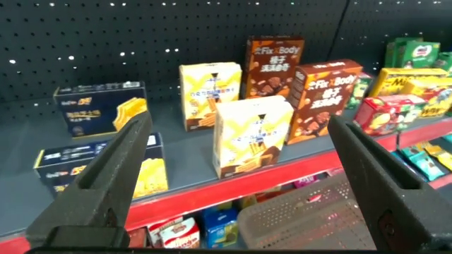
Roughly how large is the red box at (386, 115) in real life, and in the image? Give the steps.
Physical size ~ 15.9 cm
Endpoints: (354, 118), (420, 112)
Size in the image = sqrt((420 - 354)**2 + (118 - 112)**2) = 66 px
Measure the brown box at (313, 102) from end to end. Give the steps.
Physical size ~ 19.7 cm
Endpoints: (296, 141), (332, 60)
Size in the image = sqrt((332 - 296)**2 + (141 - 60)**2) = 89 px
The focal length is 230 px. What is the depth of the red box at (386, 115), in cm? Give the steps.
Depth = focal length * physical size / size in the image = 230 * 15.9 / 66 = 55.4 cm
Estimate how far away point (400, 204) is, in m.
0.072
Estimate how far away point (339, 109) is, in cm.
52.7
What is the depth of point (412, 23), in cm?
79.8
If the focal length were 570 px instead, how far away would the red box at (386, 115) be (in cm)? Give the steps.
Depth = focal length * physical size / size in the image = 570 * 15.9 / 66 = 137.3 cm
